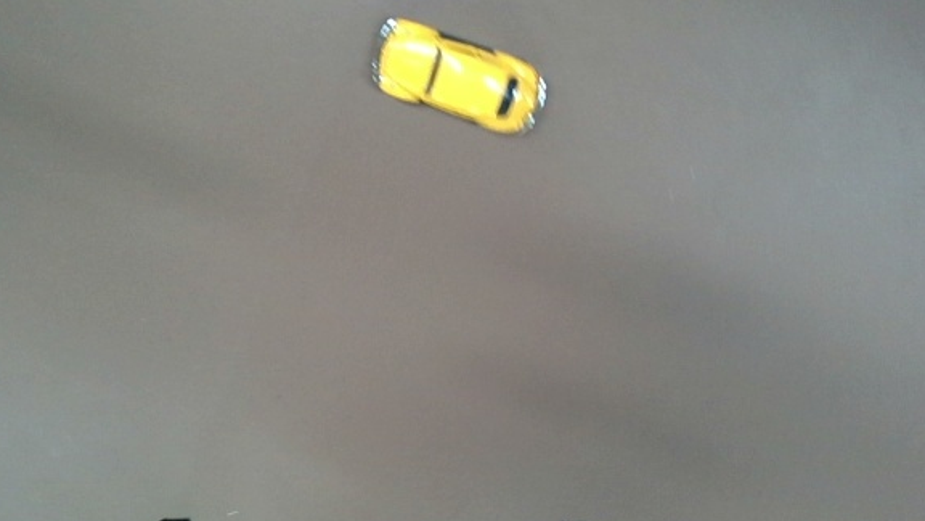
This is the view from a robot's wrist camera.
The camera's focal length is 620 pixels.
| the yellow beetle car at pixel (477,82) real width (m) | 0.047 |
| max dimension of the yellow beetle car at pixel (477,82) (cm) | 11.3 |
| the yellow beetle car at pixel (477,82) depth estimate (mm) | 390 |
